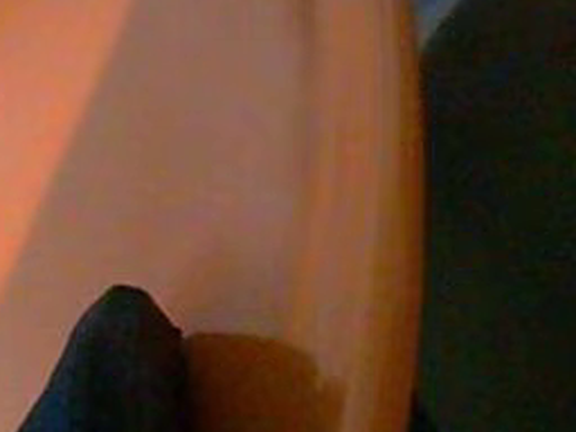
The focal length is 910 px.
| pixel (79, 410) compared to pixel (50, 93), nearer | pixel (79, 410) |
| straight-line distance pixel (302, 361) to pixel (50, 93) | 113 millimeters |
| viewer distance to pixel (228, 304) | 100 millimeters |
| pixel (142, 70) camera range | 148 millimeters |
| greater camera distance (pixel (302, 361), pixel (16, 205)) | pixel (16, 205) |
